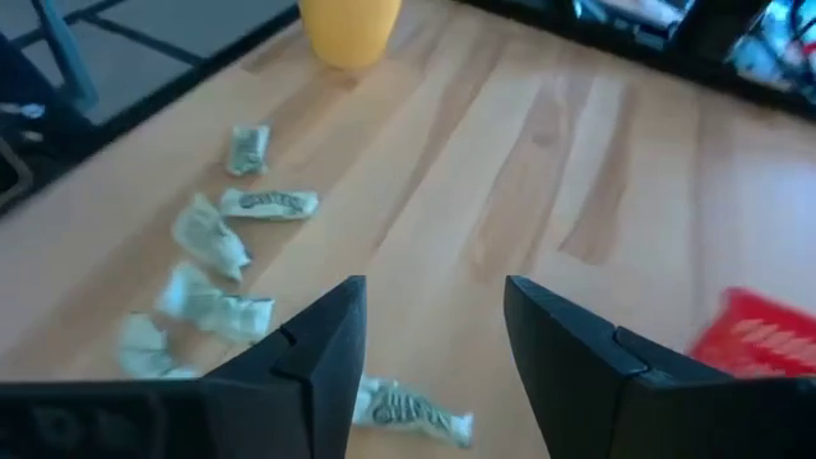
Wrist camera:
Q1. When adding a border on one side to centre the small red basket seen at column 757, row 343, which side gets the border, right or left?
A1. Right.

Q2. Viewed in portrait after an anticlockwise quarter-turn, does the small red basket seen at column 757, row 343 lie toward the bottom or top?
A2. Top.

